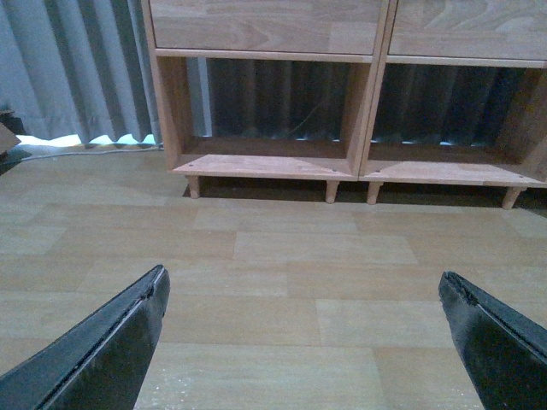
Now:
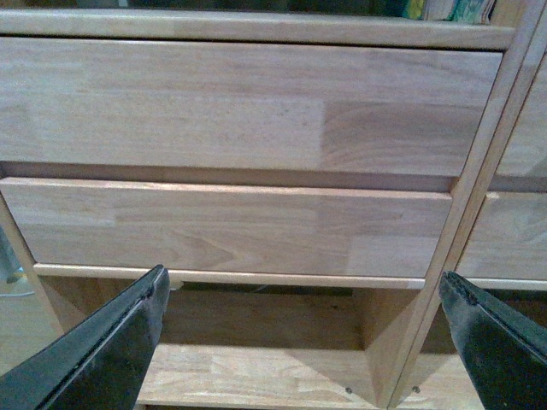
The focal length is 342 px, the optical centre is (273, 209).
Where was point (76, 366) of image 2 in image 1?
on the gripper
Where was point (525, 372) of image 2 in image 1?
on the gripper
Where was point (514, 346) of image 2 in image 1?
on the gripper
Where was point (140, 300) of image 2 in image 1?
on the gripper
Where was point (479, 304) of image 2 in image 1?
on the gripper
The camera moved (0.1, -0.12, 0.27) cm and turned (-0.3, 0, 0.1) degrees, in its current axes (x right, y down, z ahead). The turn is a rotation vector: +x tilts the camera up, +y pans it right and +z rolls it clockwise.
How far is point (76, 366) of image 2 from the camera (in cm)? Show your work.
Same point in image 1: it moves with the camera, so can't triangulate
Depth ≈ 6.2 cm
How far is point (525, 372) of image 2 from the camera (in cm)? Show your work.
Same point in image 1: it moves with the camera, so can't triangulate
Depth ≈ 7.1 cm
